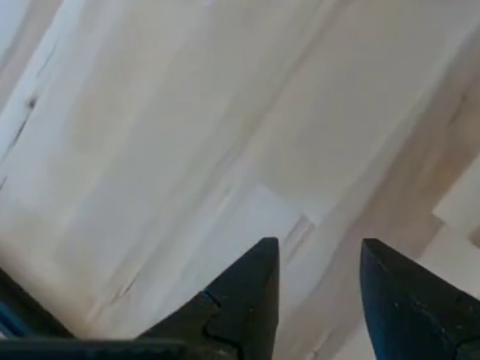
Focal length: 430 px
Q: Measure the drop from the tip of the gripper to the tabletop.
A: 0.141 metres.
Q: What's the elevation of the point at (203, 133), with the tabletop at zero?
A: 0.000 metres.
